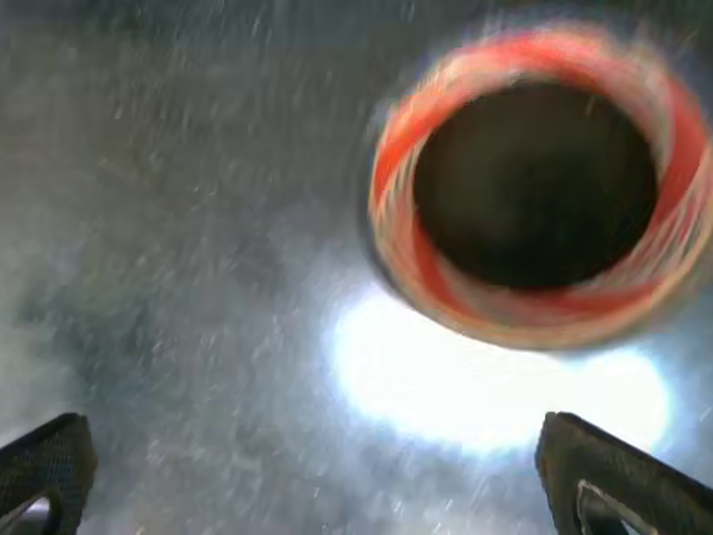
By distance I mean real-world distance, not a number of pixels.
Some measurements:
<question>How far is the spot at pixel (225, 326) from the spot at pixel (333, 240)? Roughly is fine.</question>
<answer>3 inches.</answer>
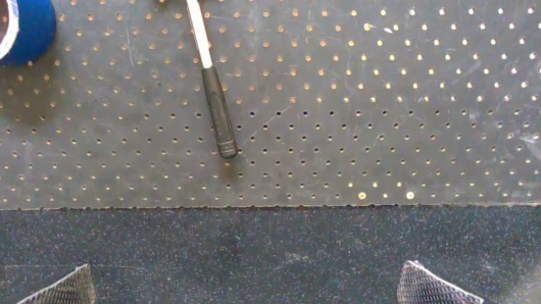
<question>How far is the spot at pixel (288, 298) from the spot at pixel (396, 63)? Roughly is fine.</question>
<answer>9 inches.</answer>
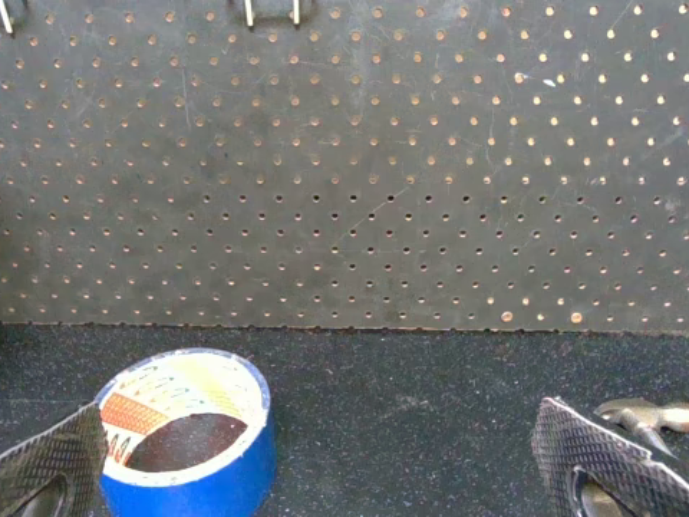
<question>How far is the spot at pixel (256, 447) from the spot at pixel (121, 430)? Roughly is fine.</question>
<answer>3 inches.</answer>
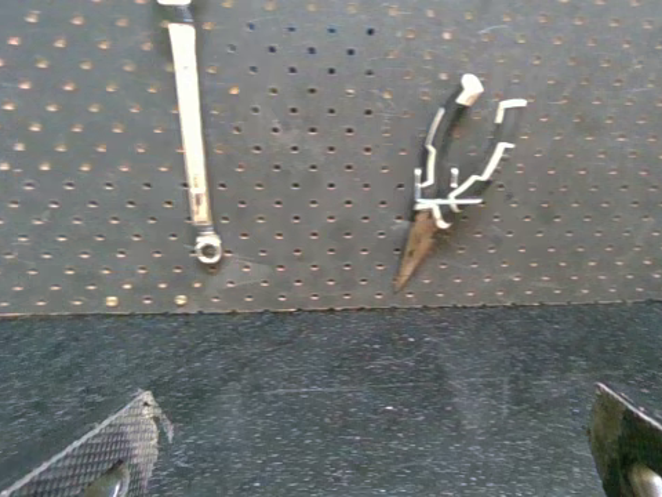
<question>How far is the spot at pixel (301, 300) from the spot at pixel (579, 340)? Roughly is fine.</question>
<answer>9 inches.</answer>
